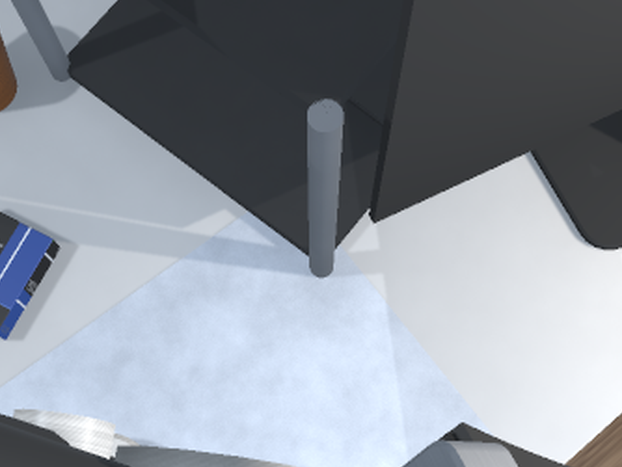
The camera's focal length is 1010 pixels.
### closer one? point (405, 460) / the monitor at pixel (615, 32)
the monitor at pixel (615, 32)

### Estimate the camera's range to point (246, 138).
about 87.5 centimetres

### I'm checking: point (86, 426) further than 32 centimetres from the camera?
yes

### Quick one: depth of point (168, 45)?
about 90.3 centimetres

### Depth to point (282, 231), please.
about 84.9 centimetres

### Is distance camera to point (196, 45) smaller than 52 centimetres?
no

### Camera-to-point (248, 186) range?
about 86.2 centimetres

